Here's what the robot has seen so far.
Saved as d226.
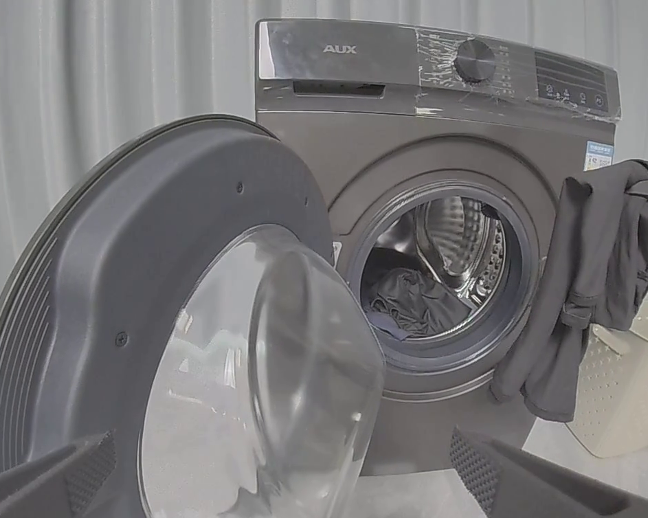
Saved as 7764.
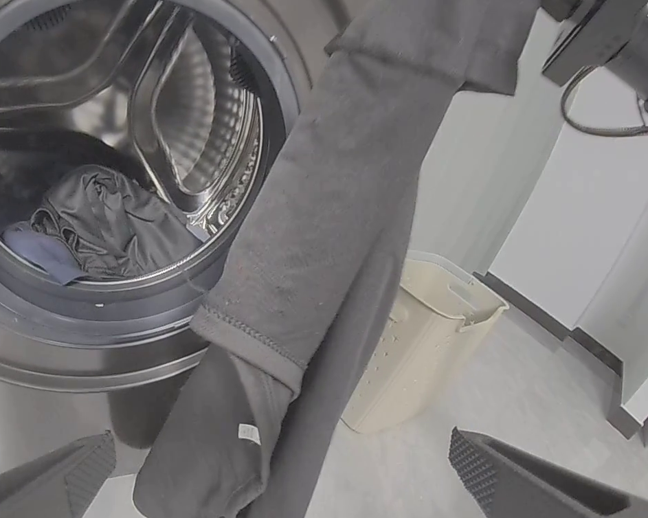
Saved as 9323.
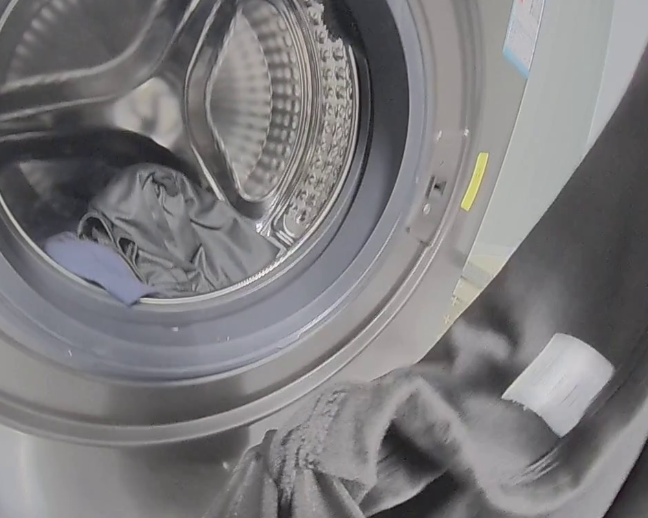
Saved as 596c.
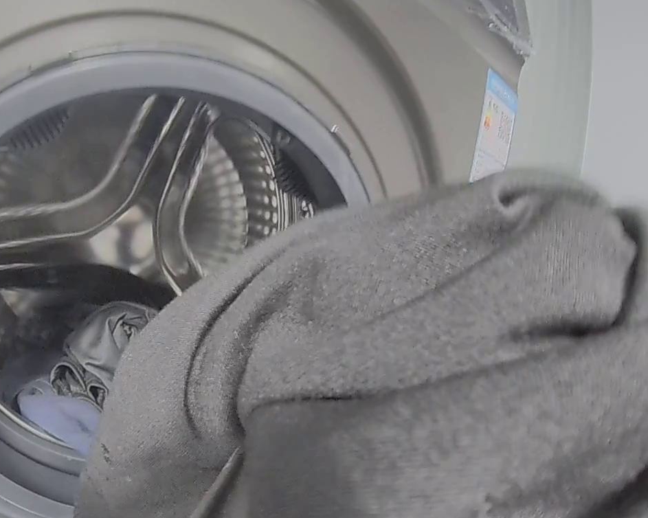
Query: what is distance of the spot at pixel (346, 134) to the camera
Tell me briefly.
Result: The camera is 8.9 inches from the spot at pixel (346, 134).
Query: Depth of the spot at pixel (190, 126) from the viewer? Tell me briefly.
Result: The spot at pixel (190, 126) sits about 17.0 inches away.
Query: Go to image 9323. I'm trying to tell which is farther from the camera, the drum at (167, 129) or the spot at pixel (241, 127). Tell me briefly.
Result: The spot at pixel (241, 127) sits farther back.
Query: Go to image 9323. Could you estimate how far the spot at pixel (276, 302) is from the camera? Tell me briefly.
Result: It's about 12.3 inches away.
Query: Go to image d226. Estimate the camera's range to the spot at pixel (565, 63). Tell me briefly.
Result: That's 18.2 inches.
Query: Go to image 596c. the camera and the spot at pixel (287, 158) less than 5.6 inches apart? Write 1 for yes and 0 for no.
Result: 0
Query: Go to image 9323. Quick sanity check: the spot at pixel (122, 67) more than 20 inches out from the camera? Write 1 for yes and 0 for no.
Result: 0
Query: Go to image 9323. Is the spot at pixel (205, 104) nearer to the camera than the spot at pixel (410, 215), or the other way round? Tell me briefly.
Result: The spot at pixel (410, 215) is nearer.
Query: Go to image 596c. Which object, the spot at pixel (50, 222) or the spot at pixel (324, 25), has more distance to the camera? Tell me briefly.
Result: The spot at pixel (50, 222), by depth.
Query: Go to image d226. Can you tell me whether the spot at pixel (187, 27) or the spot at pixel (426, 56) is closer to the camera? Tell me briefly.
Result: It looks like the spot at pixel (426, 56) is nearer.
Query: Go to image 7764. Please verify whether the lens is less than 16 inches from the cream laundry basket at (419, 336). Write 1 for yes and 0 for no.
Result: 0
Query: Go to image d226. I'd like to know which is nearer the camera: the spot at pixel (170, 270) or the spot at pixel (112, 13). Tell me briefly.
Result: The nearer one is the spot at pixel (170, 270).
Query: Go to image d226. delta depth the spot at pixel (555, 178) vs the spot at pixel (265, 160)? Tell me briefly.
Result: 10.2 inches behind.
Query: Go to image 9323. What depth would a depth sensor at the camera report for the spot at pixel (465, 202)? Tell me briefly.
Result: 13.5 inches, roughly.
